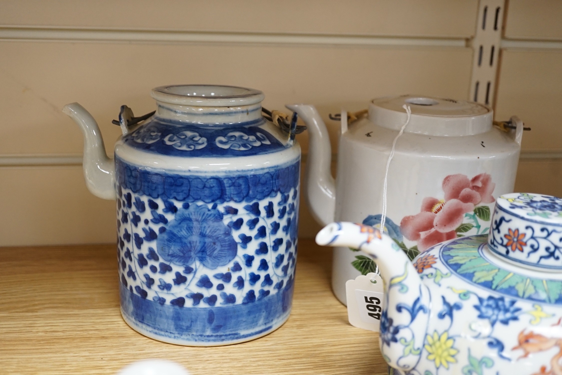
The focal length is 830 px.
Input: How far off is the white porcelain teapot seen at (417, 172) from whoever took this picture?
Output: I'd say 637 mm.
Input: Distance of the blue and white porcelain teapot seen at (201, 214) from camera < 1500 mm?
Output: Yep
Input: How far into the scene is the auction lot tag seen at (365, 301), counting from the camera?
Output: Approximately 652 mm.
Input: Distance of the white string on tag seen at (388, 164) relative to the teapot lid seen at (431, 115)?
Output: Around 52 mm, point to point.
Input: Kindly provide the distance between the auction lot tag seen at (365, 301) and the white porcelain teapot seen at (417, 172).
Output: I get 109 mm.
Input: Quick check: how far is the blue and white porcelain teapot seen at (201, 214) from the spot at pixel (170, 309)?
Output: That's roughly 82 mm.
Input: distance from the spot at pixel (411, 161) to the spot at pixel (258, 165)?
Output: Roughly 118 mm.
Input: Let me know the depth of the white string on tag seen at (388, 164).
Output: The depth is 641 mm.
